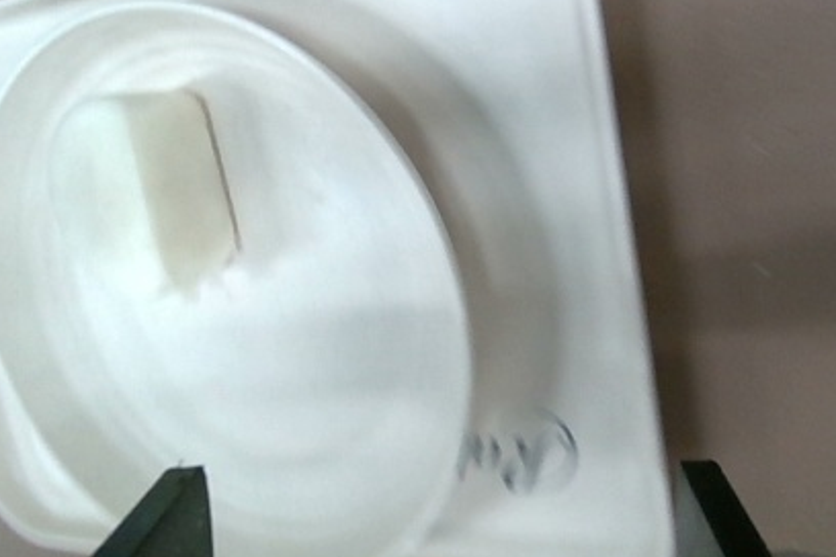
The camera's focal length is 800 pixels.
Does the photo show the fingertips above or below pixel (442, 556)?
above

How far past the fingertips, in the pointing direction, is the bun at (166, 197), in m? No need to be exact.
0.08

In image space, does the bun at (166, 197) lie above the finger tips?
yes

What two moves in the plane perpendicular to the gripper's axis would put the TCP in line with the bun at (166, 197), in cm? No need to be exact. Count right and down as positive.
-9, -5

